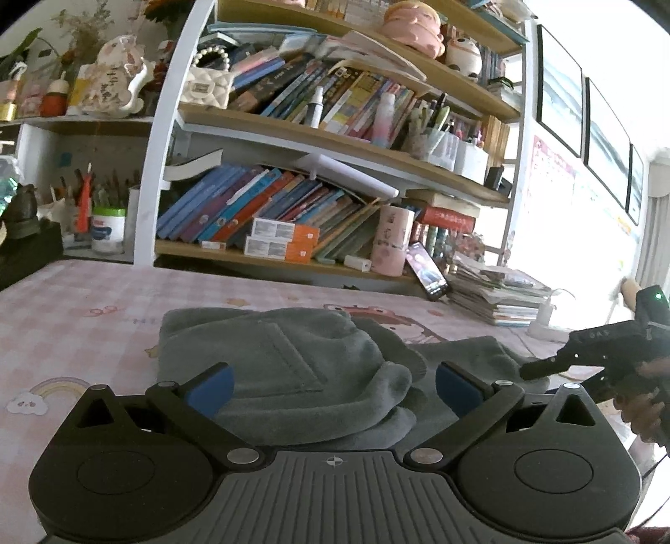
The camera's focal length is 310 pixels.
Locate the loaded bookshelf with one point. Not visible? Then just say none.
<293, 218>
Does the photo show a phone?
Yes.
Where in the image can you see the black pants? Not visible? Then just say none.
none
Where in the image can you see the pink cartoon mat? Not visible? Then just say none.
<84, 306>
